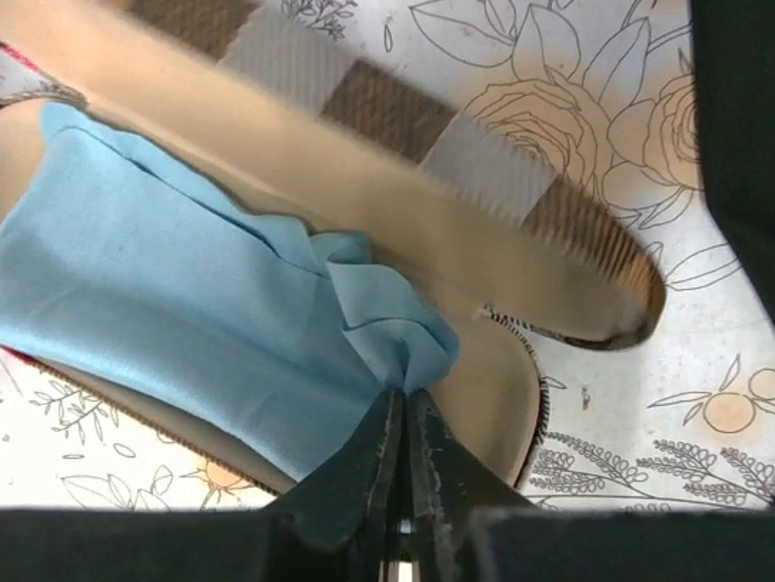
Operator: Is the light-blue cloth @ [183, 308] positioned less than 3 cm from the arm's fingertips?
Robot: nope
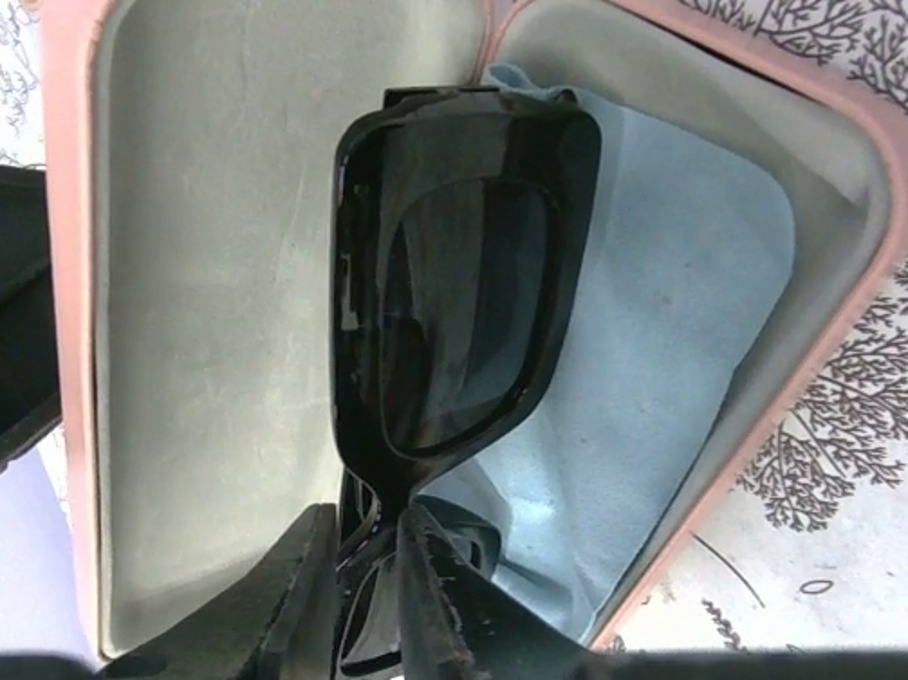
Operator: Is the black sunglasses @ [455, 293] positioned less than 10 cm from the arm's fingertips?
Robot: yep
